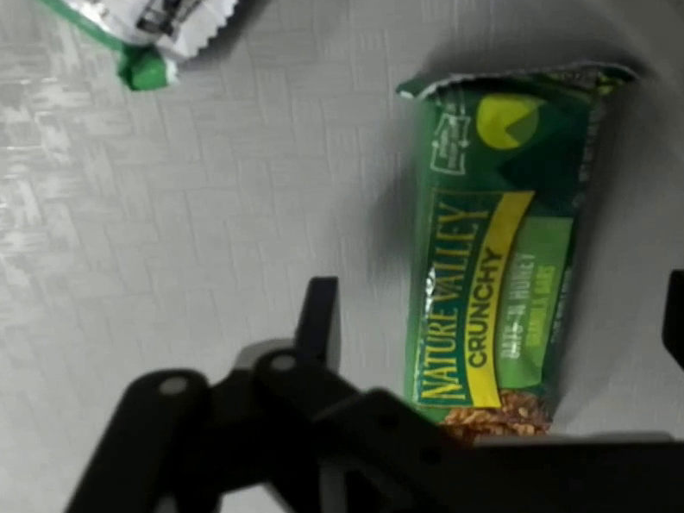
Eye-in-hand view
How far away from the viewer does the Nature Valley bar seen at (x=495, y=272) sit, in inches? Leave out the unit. 6
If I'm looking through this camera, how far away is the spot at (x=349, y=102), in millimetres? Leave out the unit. 159
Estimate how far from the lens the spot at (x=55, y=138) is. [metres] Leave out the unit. 0.17
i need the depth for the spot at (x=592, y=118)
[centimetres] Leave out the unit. 14
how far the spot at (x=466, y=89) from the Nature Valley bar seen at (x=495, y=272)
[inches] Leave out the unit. 2
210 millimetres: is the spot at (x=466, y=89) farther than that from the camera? No.
